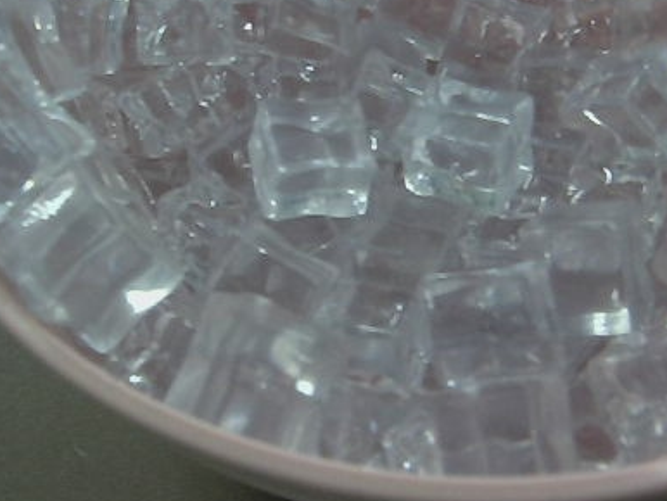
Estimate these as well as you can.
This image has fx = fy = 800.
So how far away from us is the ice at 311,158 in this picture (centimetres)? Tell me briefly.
The camera is separated from the ice at 311,158 by 17.5 centimeters.
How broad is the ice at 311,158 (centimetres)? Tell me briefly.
The physical width of the ice at 311,158 comes out to 2.7 centimeters.
